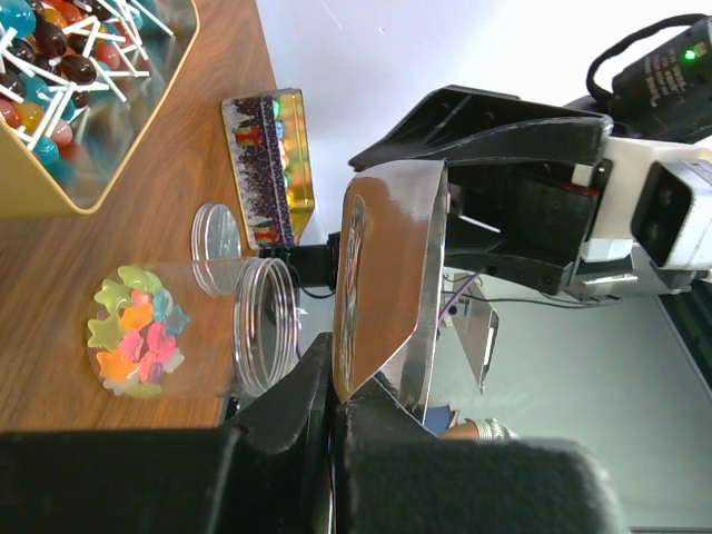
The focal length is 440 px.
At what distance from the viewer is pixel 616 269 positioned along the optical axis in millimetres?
270

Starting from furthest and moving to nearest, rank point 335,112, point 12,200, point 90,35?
point 335,112
point 90,35
point 12,200

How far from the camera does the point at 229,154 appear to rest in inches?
18.28

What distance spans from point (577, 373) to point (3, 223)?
2.875 metres

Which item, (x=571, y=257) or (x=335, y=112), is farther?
(x=335, y=112)

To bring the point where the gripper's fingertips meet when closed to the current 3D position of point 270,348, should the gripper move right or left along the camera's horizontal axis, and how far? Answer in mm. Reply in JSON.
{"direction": "left", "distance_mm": 49}

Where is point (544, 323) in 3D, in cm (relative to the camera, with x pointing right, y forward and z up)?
(116.6, 277.8, -33.8)

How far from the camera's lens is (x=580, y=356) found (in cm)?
263.6

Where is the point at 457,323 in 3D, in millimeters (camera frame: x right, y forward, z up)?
(240, 1102, -134)

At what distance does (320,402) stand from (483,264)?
197mm

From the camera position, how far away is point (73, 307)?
229 mm

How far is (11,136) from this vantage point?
5.46 inches

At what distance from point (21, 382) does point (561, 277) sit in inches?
10.92

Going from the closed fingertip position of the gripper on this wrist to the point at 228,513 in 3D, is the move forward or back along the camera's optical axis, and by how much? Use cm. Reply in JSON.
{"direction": "back", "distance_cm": 11.3}

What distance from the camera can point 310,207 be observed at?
655mm

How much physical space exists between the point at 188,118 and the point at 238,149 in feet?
0.296

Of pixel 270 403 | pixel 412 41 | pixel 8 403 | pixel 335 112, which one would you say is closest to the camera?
pixel 270 403

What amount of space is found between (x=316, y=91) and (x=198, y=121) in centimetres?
40.1

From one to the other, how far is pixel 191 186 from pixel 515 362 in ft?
8.606

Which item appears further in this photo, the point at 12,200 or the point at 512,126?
the point at 512,126

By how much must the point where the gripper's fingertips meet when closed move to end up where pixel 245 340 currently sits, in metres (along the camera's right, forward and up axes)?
(-0.057, 0.092, -0.015)

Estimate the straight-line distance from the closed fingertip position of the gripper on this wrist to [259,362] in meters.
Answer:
0.120

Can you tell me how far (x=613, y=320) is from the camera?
272.8cm

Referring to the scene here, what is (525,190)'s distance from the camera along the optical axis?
251mm

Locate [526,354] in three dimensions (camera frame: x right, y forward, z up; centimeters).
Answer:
(101.7, 268.7, -52.1)

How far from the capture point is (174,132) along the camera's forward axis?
34.7 cm

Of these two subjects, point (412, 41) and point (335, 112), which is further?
point (335, 112)
